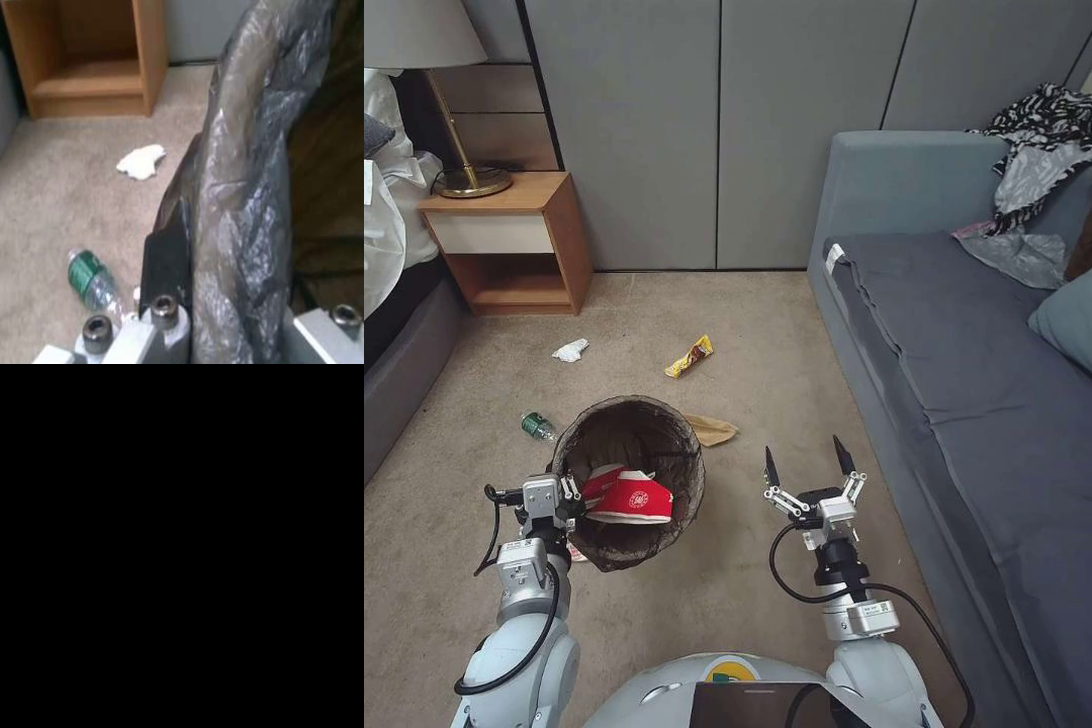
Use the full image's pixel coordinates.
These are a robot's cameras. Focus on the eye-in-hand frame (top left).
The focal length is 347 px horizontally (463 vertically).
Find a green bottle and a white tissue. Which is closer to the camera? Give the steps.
Green bottle: at (92, 281), depth: about 57.0 cm
White tissue: at (140, 161), depth: about 86.7 cm
Comparison: 57.0 < 86.7
Closer: green bottle
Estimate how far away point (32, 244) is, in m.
0.714
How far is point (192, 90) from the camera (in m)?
1.135
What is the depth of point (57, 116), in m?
1.113
